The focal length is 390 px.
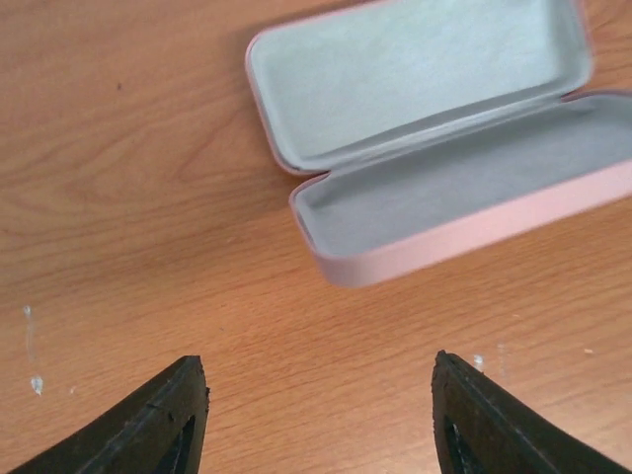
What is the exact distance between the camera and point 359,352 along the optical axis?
0.183 meters

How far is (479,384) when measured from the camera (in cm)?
7.5

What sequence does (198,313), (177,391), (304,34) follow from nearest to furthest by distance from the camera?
(177,391)
(198,313)
(304,34)

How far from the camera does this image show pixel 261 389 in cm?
17.9

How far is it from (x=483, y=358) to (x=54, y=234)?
0.215 m

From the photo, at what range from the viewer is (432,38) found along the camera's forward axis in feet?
0.675

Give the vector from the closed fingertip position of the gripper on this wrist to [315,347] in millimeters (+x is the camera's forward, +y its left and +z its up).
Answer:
(87, 0, -17)

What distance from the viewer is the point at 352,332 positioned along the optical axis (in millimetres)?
184

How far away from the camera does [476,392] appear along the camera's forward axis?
0.241ft

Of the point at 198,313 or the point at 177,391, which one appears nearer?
the point at 177,391

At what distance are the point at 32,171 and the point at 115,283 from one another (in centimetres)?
7.1

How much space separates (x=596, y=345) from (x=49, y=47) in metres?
0.314

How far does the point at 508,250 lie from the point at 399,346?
7.2 cm

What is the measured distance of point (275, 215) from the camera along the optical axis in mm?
190

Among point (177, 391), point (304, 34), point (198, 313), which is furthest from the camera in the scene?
point (304, 34)

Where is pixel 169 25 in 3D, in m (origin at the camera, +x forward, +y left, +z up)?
(0.202, 0.076, 0.112)

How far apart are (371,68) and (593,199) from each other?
0.408ft

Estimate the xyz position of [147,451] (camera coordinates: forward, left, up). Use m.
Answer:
(0.072, 0.031, -0.040)

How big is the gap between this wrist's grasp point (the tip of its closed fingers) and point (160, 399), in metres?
0.037

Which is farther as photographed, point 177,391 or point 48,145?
point 48,145

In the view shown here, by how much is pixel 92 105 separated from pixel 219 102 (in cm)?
6.5

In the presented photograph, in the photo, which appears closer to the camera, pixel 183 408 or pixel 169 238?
pixel 183 408

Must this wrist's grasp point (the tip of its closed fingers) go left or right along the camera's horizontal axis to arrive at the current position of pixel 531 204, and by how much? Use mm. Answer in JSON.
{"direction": "right", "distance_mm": 69}

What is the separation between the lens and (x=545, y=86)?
20.4cm

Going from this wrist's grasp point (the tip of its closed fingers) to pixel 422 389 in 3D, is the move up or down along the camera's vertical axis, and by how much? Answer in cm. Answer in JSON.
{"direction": "down", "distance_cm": 3.7}

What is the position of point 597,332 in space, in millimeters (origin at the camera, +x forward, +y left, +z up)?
(187, -140, -46)

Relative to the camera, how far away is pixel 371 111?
199 mm
